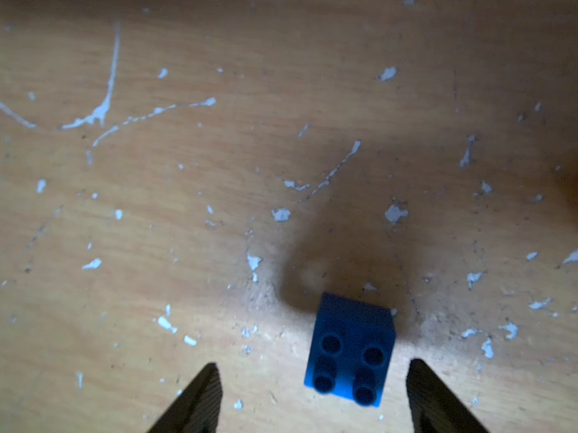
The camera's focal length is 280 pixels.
you're the gripper. is the dark blue square brick less than 5 centimetres from your fingertips?
A) No
B) Yes
Answer: B
